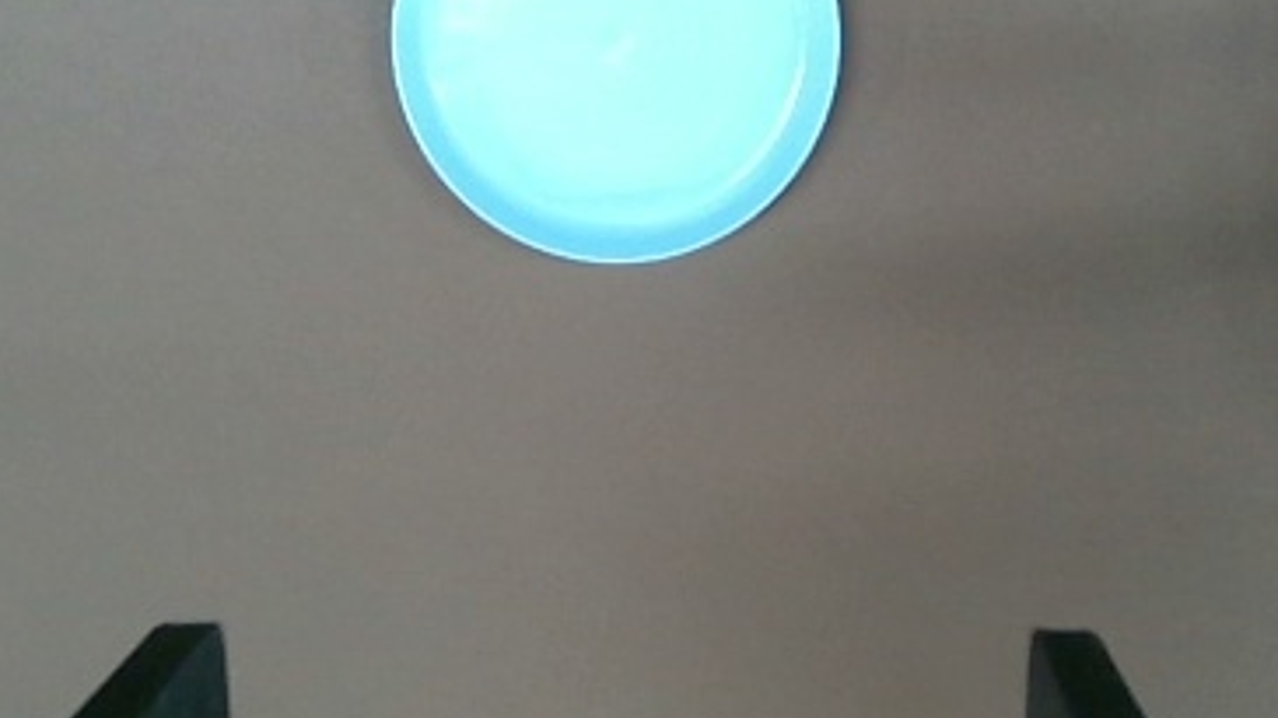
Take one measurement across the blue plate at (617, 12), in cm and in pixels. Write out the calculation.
True size ≈ 18.7 cm
Edges: (393, 36), (838, 36)
Size in the image = 838 − 393 = 445 px
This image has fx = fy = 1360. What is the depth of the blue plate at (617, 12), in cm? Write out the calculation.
Depth = focal length × true size ÷ size in the image = 1360 × 18.7 ÷ 445 = 57.2 cm
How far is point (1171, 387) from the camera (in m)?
0.60
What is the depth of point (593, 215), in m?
0.59
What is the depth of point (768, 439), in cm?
60.8
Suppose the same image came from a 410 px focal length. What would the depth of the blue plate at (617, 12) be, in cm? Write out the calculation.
Depth = focal length × true size ÷ size in the image = 410 × 18.7 ÷ 445 = 17.2 cm
